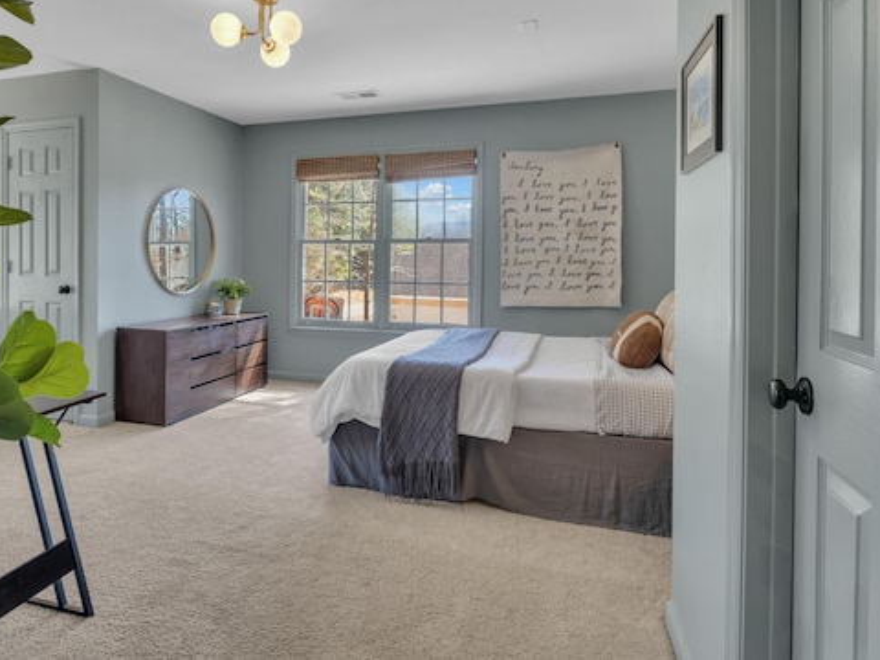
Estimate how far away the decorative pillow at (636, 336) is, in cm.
291.8
